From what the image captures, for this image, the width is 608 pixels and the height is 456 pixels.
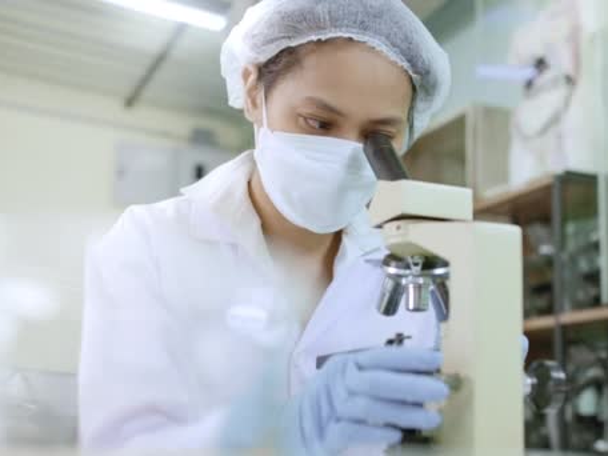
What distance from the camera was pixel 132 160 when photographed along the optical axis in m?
0.76

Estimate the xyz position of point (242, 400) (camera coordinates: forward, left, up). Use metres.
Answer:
(0.68, 0.05, -0.15)

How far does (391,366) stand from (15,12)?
0.47m

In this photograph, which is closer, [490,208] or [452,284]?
[452,284]

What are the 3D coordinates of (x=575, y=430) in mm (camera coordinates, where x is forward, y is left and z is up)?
(2088, -736, -548)

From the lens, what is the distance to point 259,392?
703mm

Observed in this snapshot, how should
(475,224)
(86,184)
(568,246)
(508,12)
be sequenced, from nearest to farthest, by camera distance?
1. (475,224)
2. (86,184)
3. (508,12)
4. (568,246)

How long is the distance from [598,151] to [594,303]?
0.39 metres

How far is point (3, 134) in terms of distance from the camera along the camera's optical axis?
71 cm

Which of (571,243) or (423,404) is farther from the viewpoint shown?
(571,243)

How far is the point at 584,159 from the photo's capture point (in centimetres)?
198

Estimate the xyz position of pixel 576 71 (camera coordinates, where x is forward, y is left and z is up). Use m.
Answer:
(1.97, -0.70, 0.40)

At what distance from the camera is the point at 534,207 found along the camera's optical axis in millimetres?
2119

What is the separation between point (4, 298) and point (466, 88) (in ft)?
2.92

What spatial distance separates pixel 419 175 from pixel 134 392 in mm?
421

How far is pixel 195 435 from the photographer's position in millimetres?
597

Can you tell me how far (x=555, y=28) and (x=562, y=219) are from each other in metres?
0.50

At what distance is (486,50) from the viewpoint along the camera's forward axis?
1253mm

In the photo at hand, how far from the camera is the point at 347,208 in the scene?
2.75 ft

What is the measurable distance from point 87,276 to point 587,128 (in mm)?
1591

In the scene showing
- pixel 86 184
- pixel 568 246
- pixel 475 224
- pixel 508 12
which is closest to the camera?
pixel 475 224

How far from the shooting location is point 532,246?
221 centimetres
